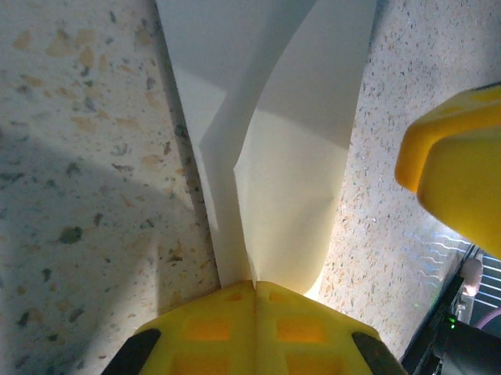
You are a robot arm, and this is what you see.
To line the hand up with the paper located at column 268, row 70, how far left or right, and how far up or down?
right: 0.3 cm, up: 6.4 cm
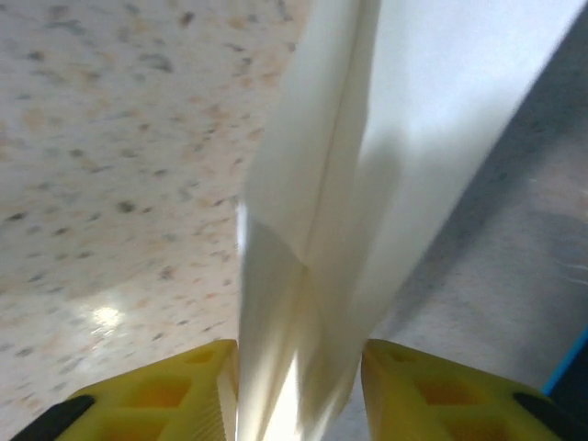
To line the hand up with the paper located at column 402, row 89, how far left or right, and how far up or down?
right: 3.5 cm, up: 5.9 cm
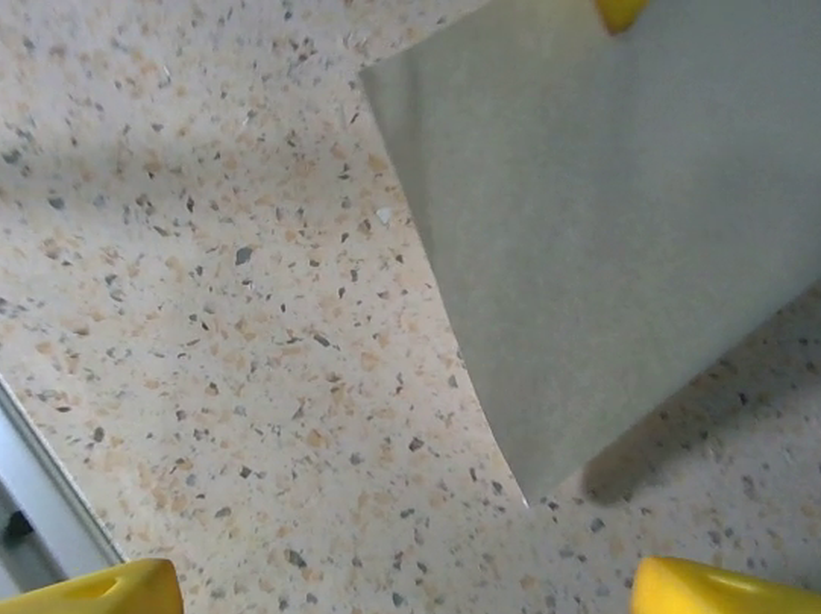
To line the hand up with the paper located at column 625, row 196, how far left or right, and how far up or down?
right: 5.5 cm, up: 4.6 cm
